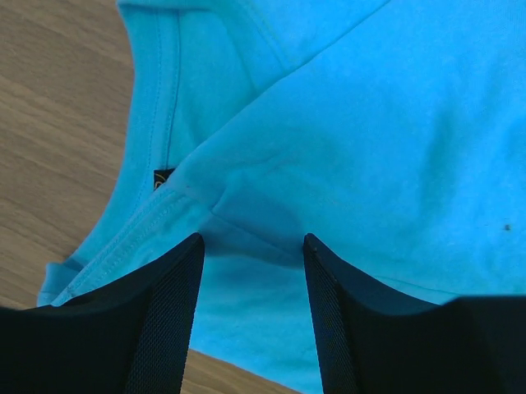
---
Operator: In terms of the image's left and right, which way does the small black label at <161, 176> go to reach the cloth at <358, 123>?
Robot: Right
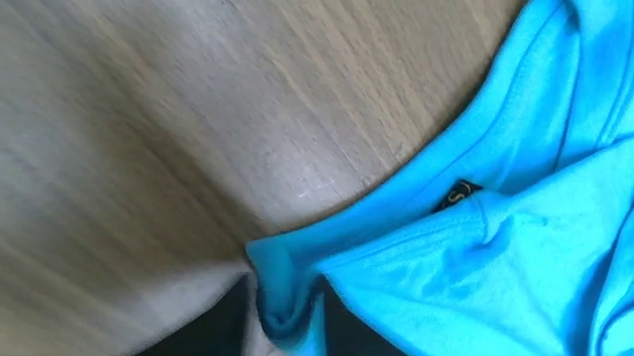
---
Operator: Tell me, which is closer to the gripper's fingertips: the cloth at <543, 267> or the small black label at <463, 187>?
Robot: The small black label
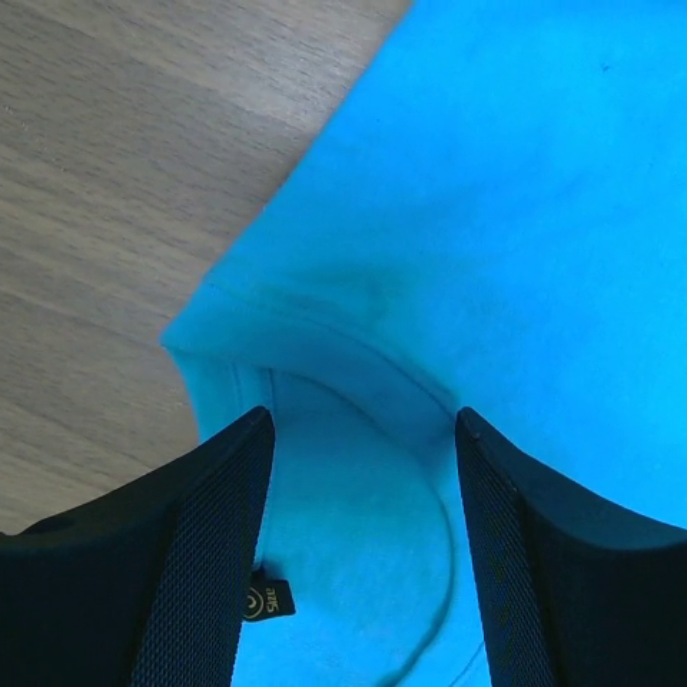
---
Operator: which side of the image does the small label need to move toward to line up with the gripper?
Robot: Right
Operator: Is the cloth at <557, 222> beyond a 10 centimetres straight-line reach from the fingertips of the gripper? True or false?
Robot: False
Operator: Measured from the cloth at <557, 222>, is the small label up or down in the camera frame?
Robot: Down
